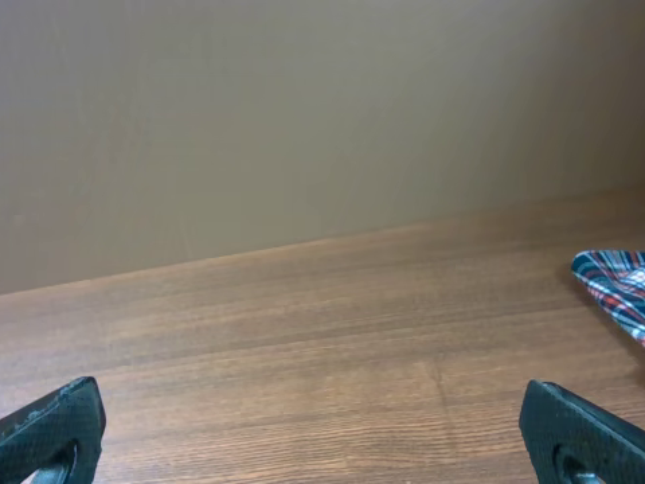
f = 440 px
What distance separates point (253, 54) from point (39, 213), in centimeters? 37.6 centimeters
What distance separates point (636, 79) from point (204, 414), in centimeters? 62.7 centimeters
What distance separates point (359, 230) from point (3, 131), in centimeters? 48.7 centimeters
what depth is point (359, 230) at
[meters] 0.628 meters
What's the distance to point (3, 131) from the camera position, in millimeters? 556 millimeters
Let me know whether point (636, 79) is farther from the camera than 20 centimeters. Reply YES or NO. YES
